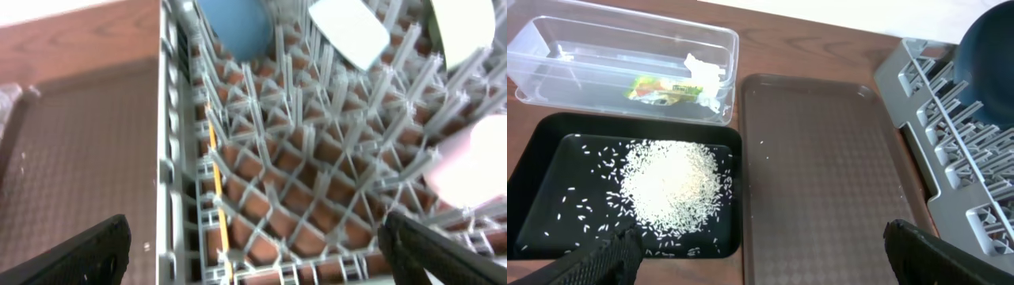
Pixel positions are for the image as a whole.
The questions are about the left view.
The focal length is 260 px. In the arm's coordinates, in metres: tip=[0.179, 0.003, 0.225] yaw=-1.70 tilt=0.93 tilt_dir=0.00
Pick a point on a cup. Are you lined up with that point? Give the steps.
Cup: at (475, 161)
Spot straight below the gripper: (285, 263)
Offset right in the picture: about 0.185 m
Offset up in the picture: about 0.083 m
Picture right, in the arm's axes = (cos(yaw), sin(yaw)) = (cos(-1.70), sin(-1.70)) = (-0.129, -0.992)
Picture up, in the arm's axes = (-sin(yaw), cos(yaw)) = (0.992, -0.129)
Move = offset right * picture right + offset up * picture up = 0.185 * (-0.129, -0.992) + 0.083 * (0.992, -0.129) = (0.058, -0.194) m
Target = tip + move = (0.179, 0.003) + (0.058, -0.194) = (0.237, -0.191) m
Distance to move = sqrt(0.058^2 + (-0.194)^2) = 0.202 m
Lined up (within 0.02 m)? 0.202 >= 0.02, so no
